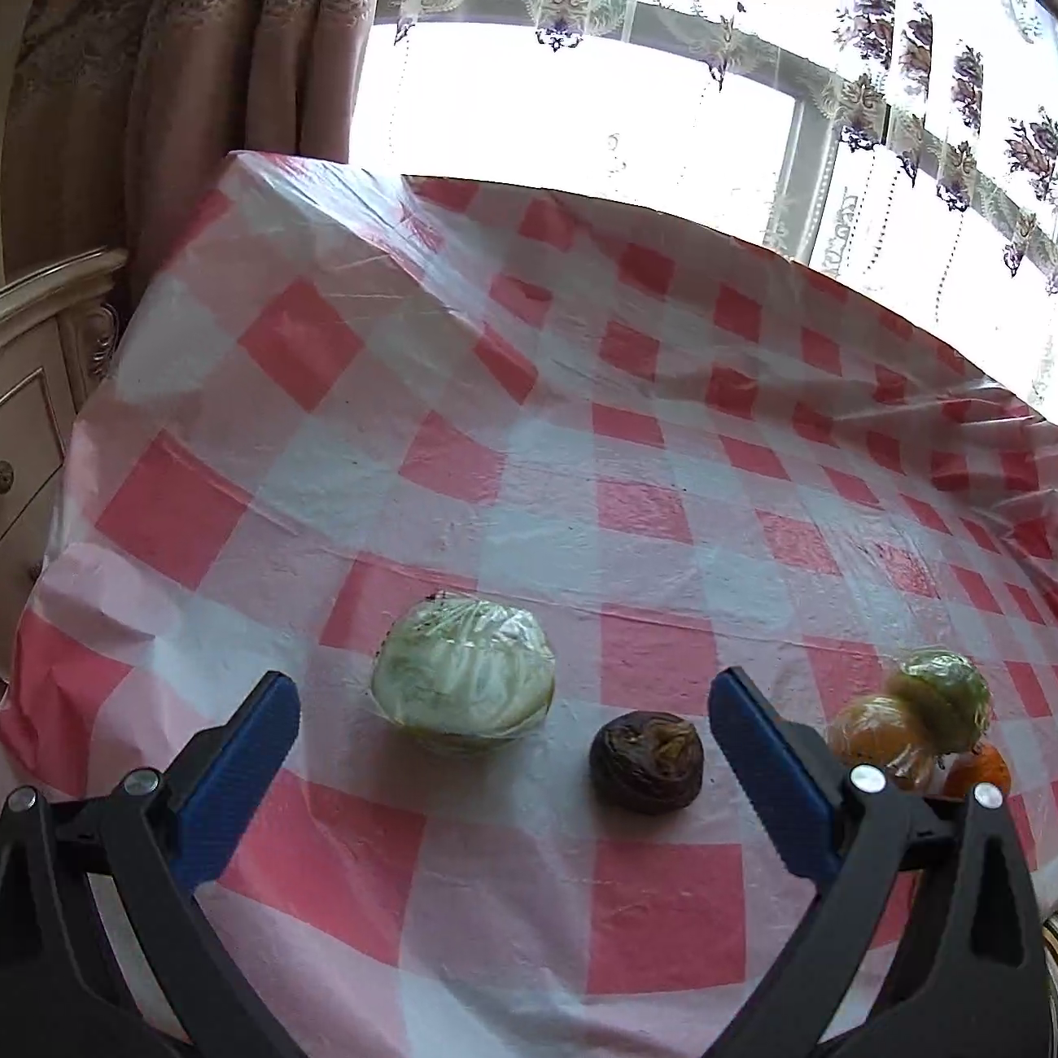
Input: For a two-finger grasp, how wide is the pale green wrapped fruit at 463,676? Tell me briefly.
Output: Probably around 0.058 m.
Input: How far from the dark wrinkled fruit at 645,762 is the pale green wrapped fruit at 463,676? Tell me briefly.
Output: Roughly 0.066 m.
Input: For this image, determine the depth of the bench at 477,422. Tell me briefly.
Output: It's roughly 0.316 m from the lens.
